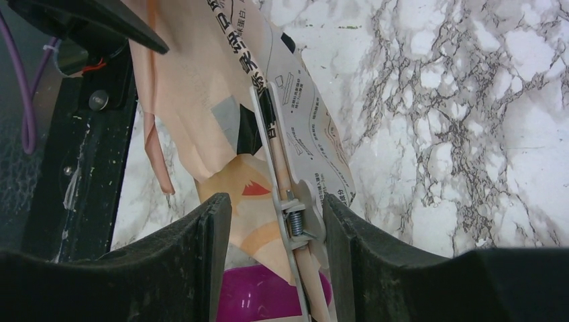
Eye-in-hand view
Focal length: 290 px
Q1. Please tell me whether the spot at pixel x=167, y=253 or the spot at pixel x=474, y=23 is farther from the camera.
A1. The spot at pixel x=474, y=23.

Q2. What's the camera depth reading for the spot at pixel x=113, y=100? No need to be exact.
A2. Roughly 38 cm.

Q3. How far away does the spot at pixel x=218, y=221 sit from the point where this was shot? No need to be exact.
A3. Roughly 12 cm.

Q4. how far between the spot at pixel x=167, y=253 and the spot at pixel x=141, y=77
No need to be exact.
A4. Roughly 15 cm.

